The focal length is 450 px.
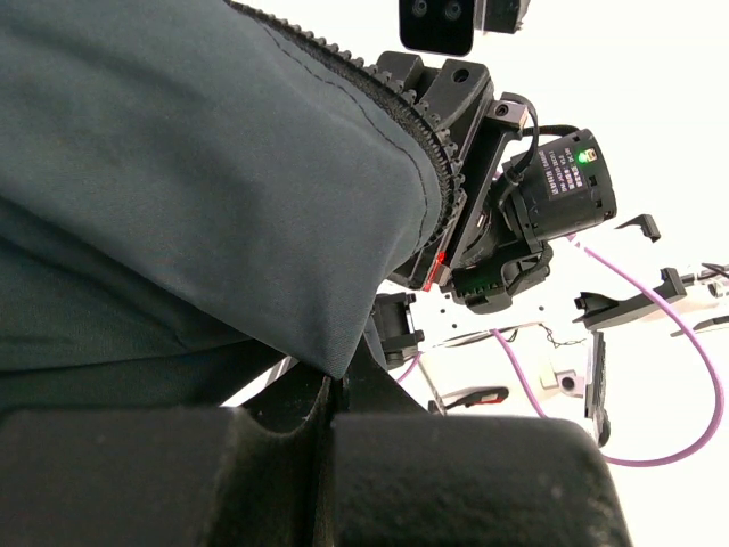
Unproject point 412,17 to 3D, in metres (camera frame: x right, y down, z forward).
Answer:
(0.024, -0.125, 0.213)

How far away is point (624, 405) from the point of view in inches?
35.50

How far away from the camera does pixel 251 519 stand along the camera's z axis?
1.65 inches

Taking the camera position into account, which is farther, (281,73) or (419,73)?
(419,73)

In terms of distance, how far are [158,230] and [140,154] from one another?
0.016m

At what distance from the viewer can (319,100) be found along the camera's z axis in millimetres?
96

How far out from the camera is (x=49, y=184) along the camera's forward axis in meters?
0.088

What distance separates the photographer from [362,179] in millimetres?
100

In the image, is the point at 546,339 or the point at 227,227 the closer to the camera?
the point at 227,227

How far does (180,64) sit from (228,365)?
7.2 centimetres

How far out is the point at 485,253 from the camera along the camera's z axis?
30.6cm

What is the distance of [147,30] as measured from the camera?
8.6cm

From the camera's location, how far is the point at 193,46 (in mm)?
87

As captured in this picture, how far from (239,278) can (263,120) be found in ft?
0.111

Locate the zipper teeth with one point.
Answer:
(439, 171)

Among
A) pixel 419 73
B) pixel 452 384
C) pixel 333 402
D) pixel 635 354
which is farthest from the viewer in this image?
pixel 452 384

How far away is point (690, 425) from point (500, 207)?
2.979 feet

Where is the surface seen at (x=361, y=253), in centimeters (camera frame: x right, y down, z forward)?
(0.0, -0.5, 10.0)
